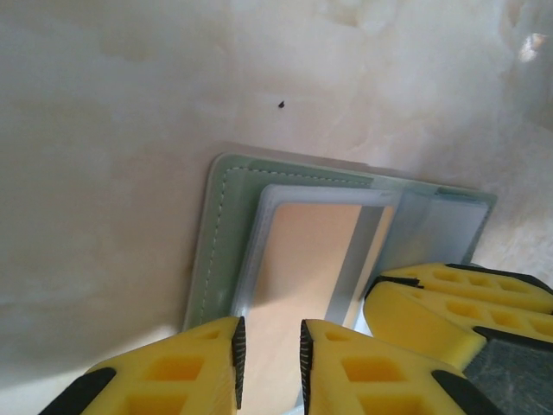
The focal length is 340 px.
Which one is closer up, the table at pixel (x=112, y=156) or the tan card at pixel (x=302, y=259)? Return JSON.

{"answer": "table"}

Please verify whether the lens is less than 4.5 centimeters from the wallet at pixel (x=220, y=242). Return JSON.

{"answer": false}

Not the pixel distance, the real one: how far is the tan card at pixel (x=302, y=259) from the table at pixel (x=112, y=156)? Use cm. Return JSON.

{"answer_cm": 5.9}

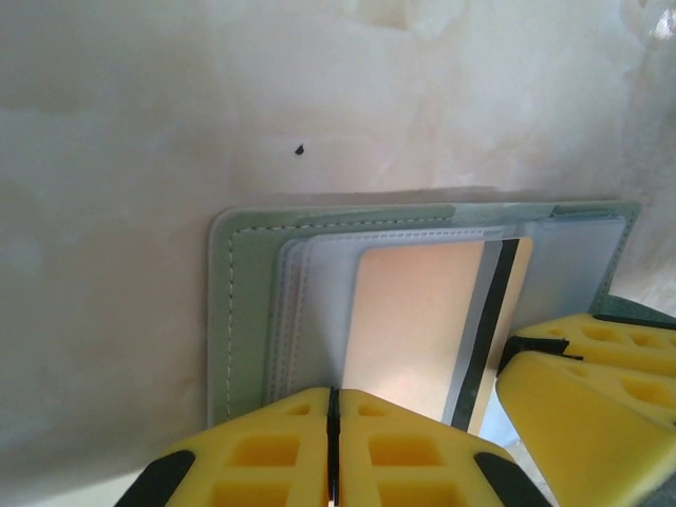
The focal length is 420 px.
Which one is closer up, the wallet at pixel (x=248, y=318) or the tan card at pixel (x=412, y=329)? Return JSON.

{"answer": "wallet"}

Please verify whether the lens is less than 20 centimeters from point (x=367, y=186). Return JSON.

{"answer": true}

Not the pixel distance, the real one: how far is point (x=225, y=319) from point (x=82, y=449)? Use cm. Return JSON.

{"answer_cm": 3.5}

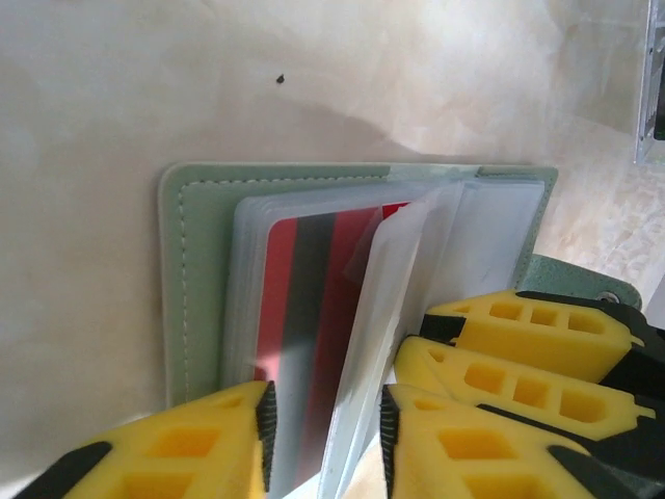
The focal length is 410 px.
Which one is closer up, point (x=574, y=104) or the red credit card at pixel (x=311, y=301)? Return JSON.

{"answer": "red credit card at pixel (x=311, y=301)"}

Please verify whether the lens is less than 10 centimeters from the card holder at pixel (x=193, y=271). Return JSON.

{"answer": true}

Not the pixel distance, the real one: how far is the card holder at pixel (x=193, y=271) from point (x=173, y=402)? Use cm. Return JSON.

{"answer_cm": 3.1}

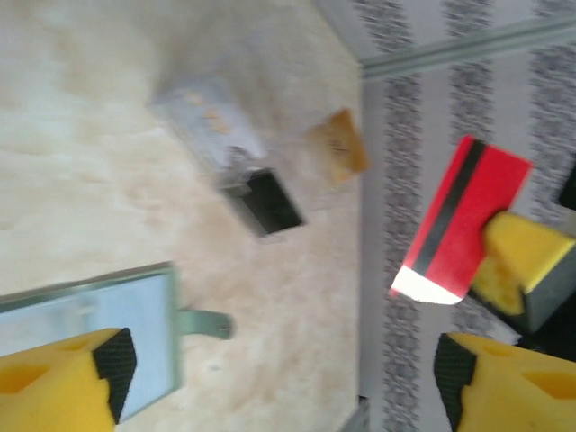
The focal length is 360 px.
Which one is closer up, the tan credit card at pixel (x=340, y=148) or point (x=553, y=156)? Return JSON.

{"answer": "tan credit card at pixel (x=340, y=148)"}

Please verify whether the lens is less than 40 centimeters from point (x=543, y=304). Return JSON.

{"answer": true}

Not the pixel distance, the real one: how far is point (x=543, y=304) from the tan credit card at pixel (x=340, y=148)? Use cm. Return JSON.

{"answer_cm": 23.7}

